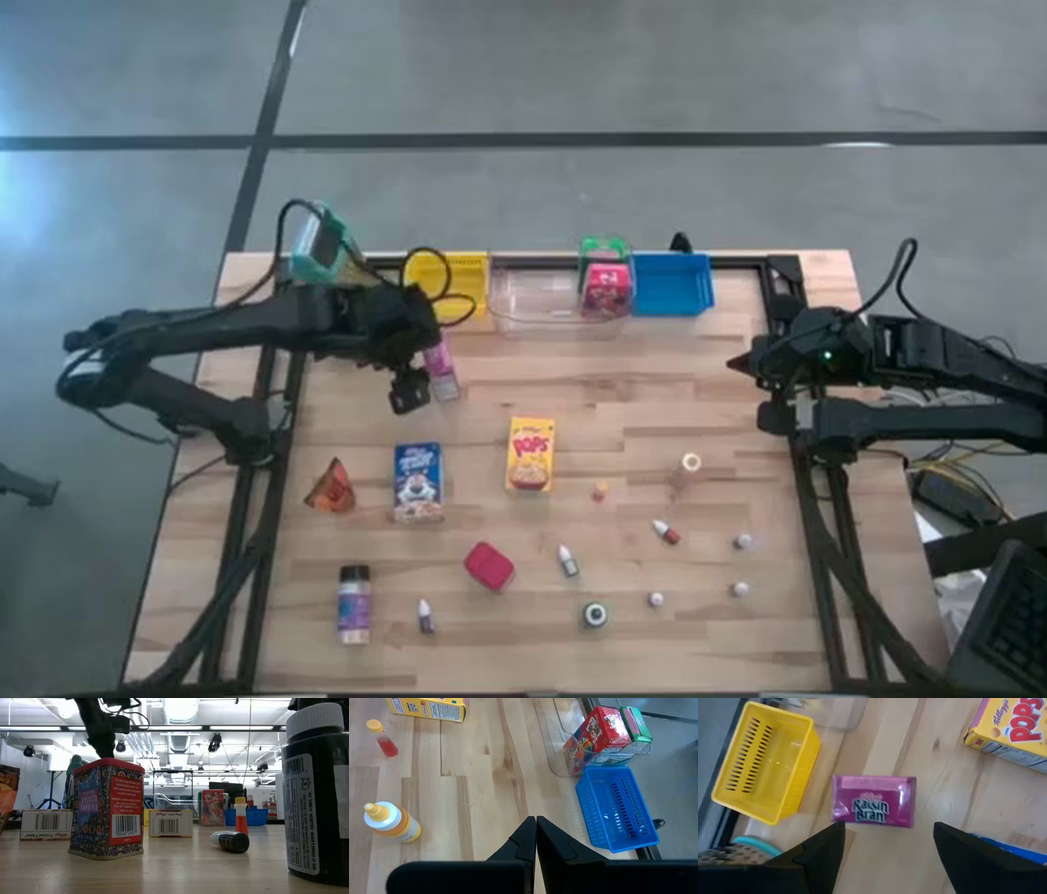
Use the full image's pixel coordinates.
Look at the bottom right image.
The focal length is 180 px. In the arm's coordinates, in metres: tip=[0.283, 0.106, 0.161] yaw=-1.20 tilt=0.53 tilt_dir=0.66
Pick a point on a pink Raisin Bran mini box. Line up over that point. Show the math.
Pink Raisin Bran mini box: pixel (874, 801)
Spot straight below the gripper: (893, 827)
Gap right in the image ≈ -0.014 m
Gap up in the image ≈ 0.022 m
Image right, in the arm's axes = (cos(yaw), sin(yaw)) = (cos(-1.20), sin(-1.20)) = (0.362, -0.932)
Image up, in the arm's axes = (-sin(yaw), cos(yaw)) = (0.932, 0.362)
Move = gap right · image right + gap up · image up = -0.014 · (0.362, -0.932) + 0.022 · (0.932, 0.362) = (0.015, 0.021) m
New position = tip + move = (0.283, 0.106) + (0.015, 0.021) = (0.298, 0.127) m
Distance to move = √(0.015² + 0.021²) = 0.026 m
Lined up before the move (within 0.02 m)? 0.026 ≥ 0.02, so no
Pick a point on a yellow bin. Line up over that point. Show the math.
Yellow bin: pixel (763, 760)
Spot straight below the gripper: (893, 827)
Gap right in the image ≈ -0.222 m
Gap up in the image ≈ 0.111 m
Image right, in the arm's axes = (cos(yaw), sin(yaw)) = (cos(-1.20), sin(-1.20)) = (0.362, -0.932)
Image up, in the arm's axes = (-sin(yaw), cos(yaw)) = (0.932, 0.362)
Move = gap right · image right + gap up · image up = -0.222 · (0.362, -0.932) + 0.111 · (0.932, 0.362) = (0.023, 0.247) m
New position = tip + move = (0.283, 0.106) + (0.023, 0.247) = (0.306, 0.353) m
Distance to move = √(0.023² + 0.247²) = 0.248 m
Lined up before the move (within 0.02 m)? 0.248 ≥ 0.02, so no
